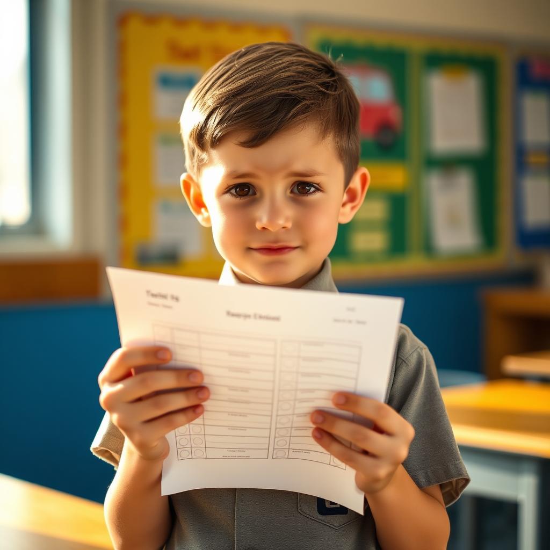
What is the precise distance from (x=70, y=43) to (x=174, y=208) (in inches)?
27.1

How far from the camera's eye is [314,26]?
357cm

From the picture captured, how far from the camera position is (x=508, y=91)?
4297 mm

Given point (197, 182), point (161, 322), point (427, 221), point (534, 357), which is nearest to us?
point (161, 322)

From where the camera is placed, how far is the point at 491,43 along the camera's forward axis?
4191 mm

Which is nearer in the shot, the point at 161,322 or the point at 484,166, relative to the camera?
the point at 161,322

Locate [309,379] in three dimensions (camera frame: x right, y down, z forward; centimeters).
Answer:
(3, 10, 79)

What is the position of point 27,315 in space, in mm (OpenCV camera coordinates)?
(-803, 130, 2771)

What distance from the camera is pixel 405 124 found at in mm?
3916

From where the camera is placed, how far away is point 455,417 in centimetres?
192

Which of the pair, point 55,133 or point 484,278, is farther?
point 484,278

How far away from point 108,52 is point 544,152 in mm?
2469

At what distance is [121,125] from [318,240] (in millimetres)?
2272

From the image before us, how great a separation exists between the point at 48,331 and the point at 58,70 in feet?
2.95

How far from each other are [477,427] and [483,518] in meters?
0.44

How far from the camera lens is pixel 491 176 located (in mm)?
4262

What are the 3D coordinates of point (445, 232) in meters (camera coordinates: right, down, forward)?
(0.82, -0.20, 4.08)

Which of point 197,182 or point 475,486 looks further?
point 475,486

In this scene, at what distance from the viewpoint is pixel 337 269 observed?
12.1 feet

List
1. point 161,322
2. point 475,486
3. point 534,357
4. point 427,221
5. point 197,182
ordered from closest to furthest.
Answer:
1. point 161,322
2. point 197,182
3. point 475,486
4. point 534,357
5. point 427,221

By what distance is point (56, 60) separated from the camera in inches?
116

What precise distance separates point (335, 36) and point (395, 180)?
0.70 m

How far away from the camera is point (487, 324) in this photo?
13.2 ft
